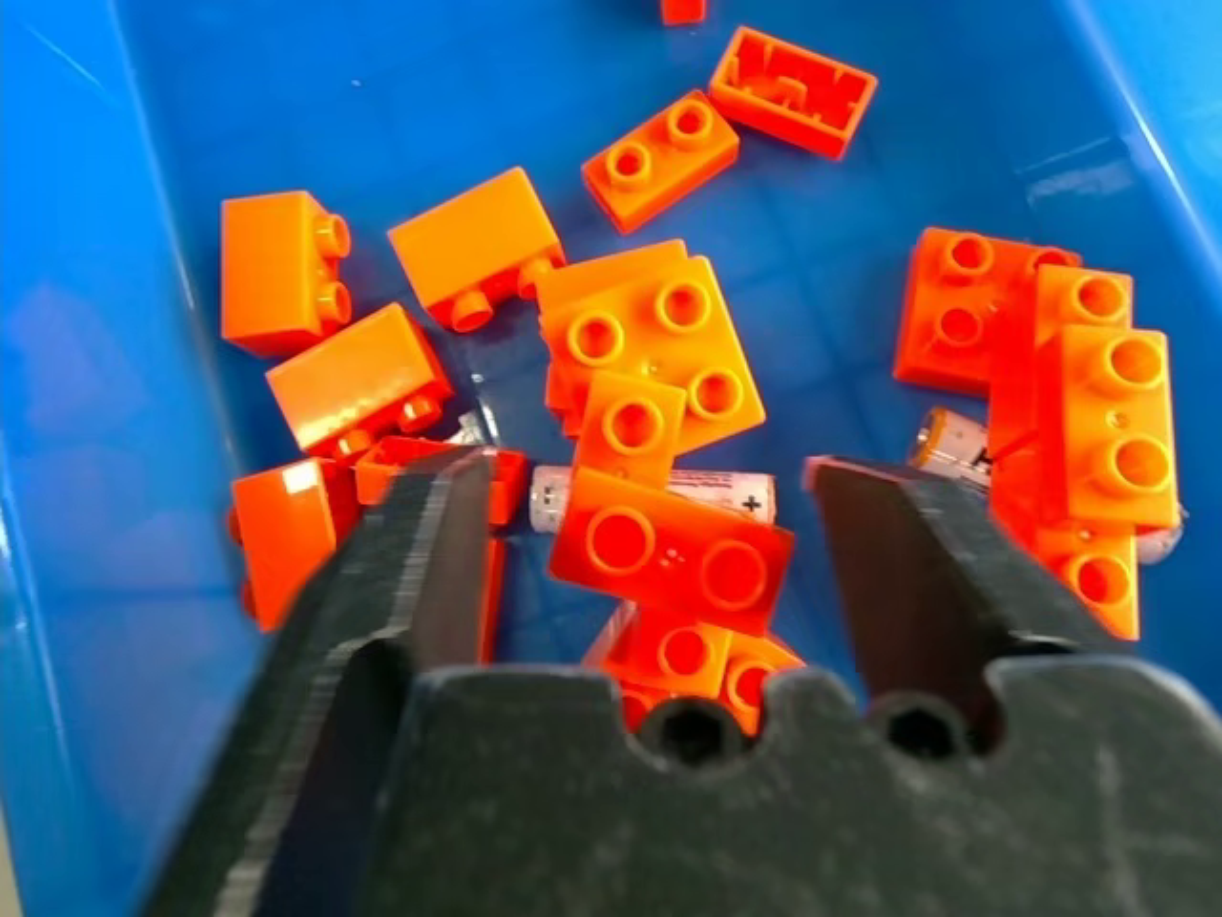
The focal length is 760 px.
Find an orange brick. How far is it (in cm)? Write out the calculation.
Position in the image: (684, 144)
Endpoints: (598, 204), (723, 120)
Size in pixels = sqrt((723 - 598)^2 + (204 - 120)^2) = 151 px
Real size: about 3.0 cm
Depth = focal length * real size / size in pixels = 760 * 3.0 / 151 = 15.1 cm
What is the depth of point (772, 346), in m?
0.15
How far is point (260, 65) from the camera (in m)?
0.18
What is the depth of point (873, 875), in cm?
4.8
